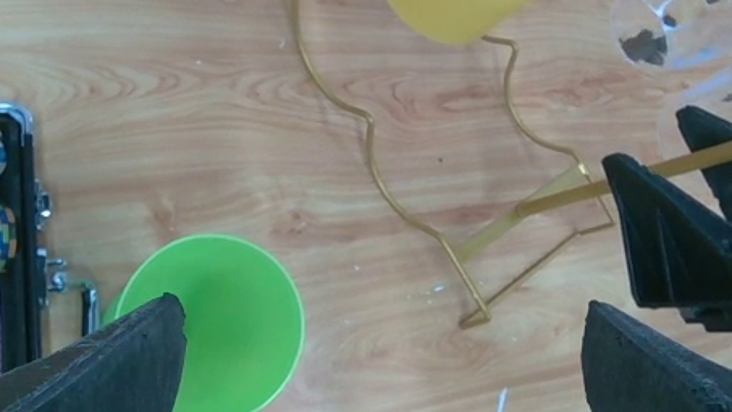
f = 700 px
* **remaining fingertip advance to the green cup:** 11 cm
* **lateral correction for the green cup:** 7 cm left
